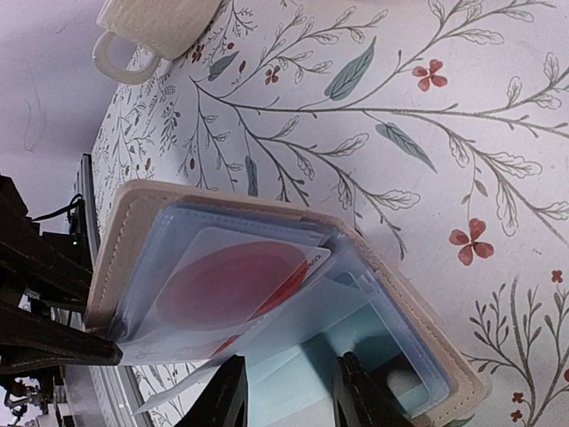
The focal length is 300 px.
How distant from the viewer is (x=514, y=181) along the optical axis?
7.5cm

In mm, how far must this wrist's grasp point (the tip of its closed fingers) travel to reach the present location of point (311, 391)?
29

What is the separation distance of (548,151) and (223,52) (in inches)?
7.94

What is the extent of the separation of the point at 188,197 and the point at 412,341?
8.2 centimetres

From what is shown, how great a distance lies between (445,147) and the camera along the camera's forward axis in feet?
0.300

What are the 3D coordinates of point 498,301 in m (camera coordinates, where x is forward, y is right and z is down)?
(0.074, 0.064, 0.027)

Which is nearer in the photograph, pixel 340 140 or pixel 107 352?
pixel 107 352

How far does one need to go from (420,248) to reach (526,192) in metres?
0.040

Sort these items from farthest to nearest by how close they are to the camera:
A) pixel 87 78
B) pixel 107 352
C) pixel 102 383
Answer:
pixel 87 78, pixel 102 383, pixel 107 352

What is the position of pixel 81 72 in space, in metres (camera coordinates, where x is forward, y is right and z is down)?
(0.388, -0.340, -0.232)

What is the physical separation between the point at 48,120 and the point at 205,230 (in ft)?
1.783

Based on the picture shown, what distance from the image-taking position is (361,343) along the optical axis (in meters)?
0.100

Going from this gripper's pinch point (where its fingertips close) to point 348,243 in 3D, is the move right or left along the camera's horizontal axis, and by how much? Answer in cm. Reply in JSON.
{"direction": "right", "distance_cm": 2.2}

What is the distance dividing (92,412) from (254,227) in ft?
1.633

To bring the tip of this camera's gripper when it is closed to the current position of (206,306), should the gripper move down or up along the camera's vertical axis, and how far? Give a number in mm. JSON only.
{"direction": "up", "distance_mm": 20}

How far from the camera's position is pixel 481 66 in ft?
0.275

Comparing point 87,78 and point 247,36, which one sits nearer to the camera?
point 247,36

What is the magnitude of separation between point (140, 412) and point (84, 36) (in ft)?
1.707

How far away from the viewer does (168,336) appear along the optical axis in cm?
10.2

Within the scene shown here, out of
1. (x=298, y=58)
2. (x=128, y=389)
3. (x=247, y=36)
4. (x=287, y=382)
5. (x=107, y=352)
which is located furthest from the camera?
(x=128, y=389)

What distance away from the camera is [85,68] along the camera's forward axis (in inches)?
15.26

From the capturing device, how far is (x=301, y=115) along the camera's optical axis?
0.447 ft

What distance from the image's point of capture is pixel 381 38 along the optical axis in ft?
0.369

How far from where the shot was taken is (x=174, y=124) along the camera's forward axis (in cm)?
22.4

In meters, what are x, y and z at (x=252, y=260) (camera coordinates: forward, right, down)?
(0.090, -0.010, 0.015)

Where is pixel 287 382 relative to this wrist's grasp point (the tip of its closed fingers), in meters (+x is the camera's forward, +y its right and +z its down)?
(0.025, -0.001, 0.022)

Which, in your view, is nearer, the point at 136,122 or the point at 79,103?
the point at 136,122
